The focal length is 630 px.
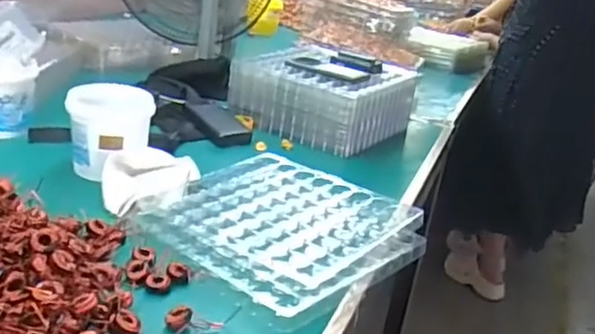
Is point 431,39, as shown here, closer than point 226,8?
No

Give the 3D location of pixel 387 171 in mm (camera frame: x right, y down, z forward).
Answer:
(179, 9, 1249)

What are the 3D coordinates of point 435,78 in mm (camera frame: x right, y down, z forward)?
(418, -270, 1918)

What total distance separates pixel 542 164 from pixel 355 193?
4.175 ft

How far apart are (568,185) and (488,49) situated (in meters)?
0.54

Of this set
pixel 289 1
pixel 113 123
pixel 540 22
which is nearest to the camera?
pixel 113 123

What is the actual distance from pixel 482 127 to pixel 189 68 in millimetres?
1063

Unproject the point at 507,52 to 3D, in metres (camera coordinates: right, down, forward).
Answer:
(0.637, -0.347, 1.911)

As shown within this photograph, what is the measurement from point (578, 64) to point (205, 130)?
124.3 centimetres

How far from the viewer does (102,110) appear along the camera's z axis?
0.95 m

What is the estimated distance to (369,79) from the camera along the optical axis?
4.075 ft

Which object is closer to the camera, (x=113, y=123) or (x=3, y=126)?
(x=113, y=123)

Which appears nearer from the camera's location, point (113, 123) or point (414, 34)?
point (113, 123)

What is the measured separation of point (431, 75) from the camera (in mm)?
1932

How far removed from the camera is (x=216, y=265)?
74.6 cm

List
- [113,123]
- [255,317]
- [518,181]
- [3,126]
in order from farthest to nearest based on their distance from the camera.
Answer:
[518,181] > [3,126] > [113,123] > [255,317]

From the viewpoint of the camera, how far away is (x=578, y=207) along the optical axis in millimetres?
2087

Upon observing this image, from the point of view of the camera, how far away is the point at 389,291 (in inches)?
64.16

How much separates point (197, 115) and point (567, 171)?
4.384 feet

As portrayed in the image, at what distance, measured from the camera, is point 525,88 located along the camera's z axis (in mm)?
1900

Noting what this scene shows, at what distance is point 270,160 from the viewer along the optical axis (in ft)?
3.41

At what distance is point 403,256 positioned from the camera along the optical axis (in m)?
0.82

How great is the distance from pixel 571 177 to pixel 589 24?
0.50 meters
